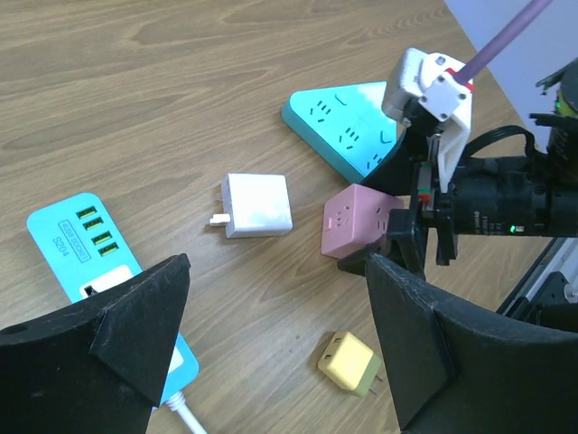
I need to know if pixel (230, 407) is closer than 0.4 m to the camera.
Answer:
yes
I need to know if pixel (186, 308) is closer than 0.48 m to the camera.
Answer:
yes
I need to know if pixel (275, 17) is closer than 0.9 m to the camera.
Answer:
yes
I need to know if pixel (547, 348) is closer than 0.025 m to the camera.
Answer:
no
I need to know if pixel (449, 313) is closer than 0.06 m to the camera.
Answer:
no
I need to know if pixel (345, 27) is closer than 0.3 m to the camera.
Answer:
no
